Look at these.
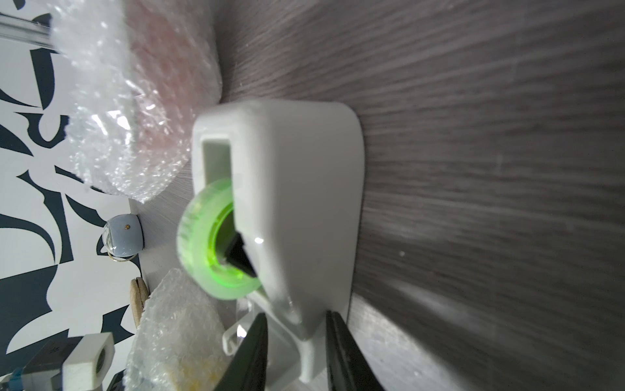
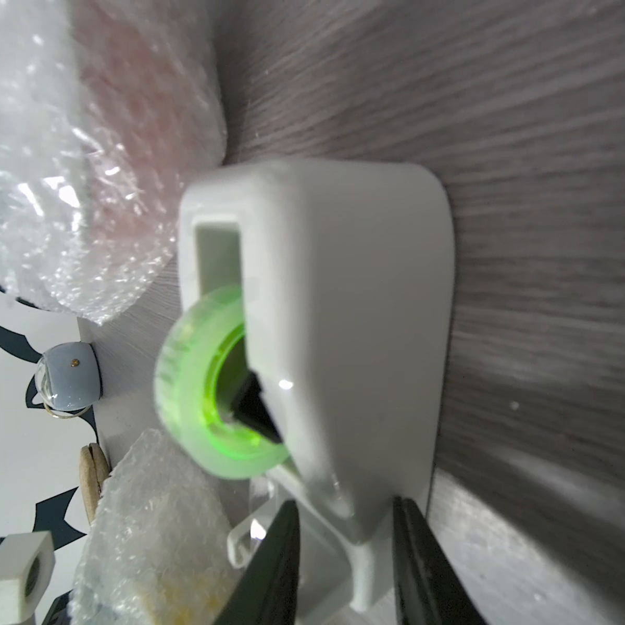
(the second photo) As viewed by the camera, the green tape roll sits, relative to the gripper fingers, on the left.
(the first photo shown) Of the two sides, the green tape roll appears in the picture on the left.
